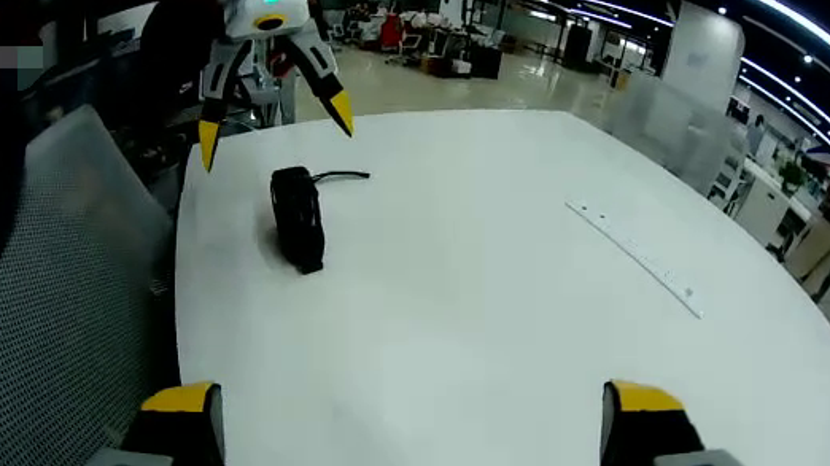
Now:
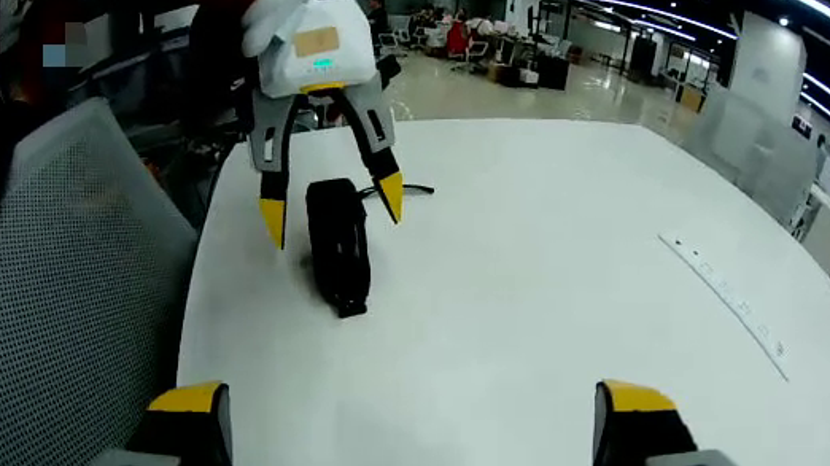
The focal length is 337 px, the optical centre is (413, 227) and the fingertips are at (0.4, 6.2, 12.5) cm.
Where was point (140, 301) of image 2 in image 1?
[125, 289]
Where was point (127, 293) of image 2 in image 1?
[112, 283]
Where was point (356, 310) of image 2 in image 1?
[316, 267]
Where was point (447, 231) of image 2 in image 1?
[389, 212]
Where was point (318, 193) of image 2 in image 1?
[283, 177]
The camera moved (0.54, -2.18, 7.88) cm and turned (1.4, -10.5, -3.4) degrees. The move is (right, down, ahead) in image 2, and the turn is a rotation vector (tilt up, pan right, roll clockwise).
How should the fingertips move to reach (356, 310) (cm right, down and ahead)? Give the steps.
In image 1: (316, 267)
Lens distortion: small
Without the rotation = (316, 267) rotated by (-1.4, 10.5, 3.4) degrees = (378, 270)
Parallax in y = 270 − 310 = -40 px
Pixels from centre = 270 − 227 = 43 px
Depth = (focal length × move down − pixels from centre × move ahead) / parallax = (337 × (-2.18) − 43 × 7.88) / (-40) = (-734.66 − 338.84) / (-40) = -1073.5 / (-40) = 26.8 cm
Right of the camera ≈ -4.7 cm
Down from the camera ≈ 6.8 cm
From the fingertips = (right, down, depth) − fingertips = (-4.7, 6.8, 26.8) − (0.4, 6.2, 12.5) = (-5.1, 0.6, 14.3) cm
Between the fingers? no
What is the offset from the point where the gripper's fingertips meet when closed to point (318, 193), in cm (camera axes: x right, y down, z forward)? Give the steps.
In image 1: (283, 177)
Lens distortion: too large to triangulate
Depth by eye ≈ 26.4 cm
Right of the camera ≈ -7.7 cm
Down from the camera ≈ -2.8 cm
From the fingertips = (right, down, depth) − fingertips = (-7.7, -2.8, 26.4) − (0.4, 6.2, 12.5) = (-8.1, -9.0, 13.9) cm
Between the fingers? no
